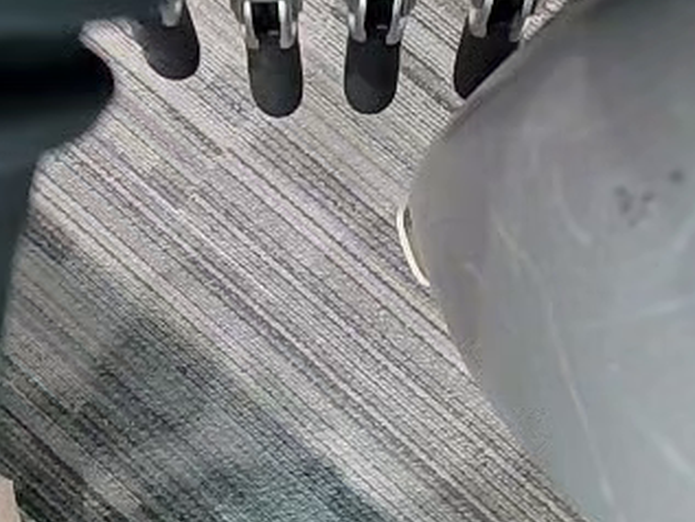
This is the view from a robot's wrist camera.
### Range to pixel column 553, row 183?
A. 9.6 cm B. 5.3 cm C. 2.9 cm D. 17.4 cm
A

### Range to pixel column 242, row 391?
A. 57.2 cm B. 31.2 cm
A

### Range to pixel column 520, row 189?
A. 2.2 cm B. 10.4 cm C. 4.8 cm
B

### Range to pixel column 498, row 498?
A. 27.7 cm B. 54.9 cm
B

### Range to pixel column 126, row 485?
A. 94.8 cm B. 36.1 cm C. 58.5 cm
C

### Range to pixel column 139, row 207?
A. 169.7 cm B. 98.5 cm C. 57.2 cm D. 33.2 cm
C

